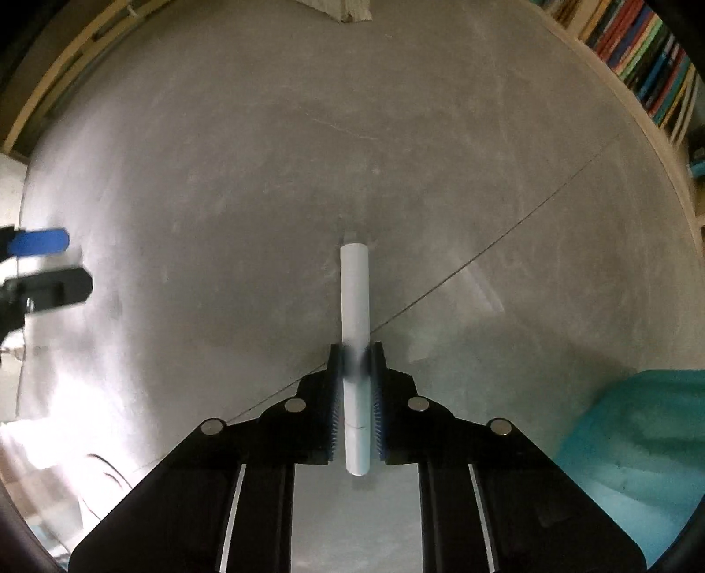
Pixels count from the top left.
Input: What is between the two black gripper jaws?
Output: A white cylindrical stick or tube
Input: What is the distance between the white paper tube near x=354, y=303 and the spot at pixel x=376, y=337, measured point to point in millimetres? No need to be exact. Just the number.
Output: 19
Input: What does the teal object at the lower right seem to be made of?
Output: It seems to be made of smooth, slightly translucent plastic.
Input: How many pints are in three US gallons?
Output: 24 pints
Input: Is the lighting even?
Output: No, the lower left is washed out by bright glare while other areas are dimmer.
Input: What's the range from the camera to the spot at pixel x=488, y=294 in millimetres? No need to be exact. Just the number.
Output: 116
